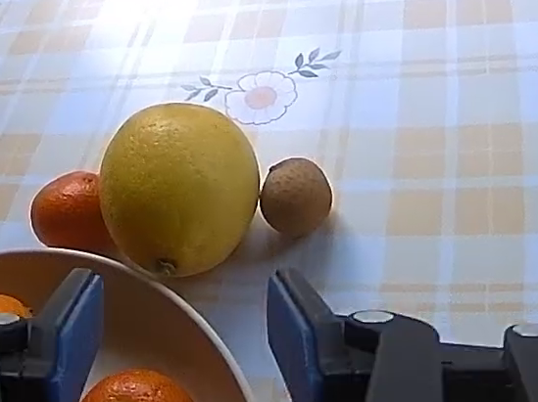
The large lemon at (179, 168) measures 5cm across.
